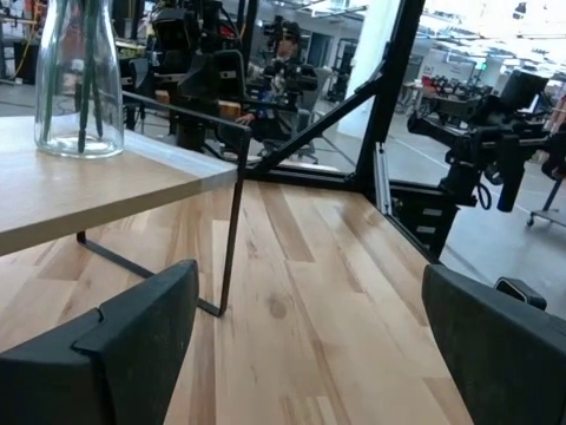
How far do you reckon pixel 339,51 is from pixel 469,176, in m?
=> Straight line: 3.056 m.
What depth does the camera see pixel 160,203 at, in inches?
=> Approximately 9.5 in.
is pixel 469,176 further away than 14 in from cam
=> Yes.
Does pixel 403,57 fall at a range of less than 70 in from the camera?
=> Yes.
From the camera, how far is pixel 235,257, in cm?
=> Roughly 46.9 cm.
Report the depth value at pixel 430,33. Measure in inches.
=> It's about 135.9 in away.
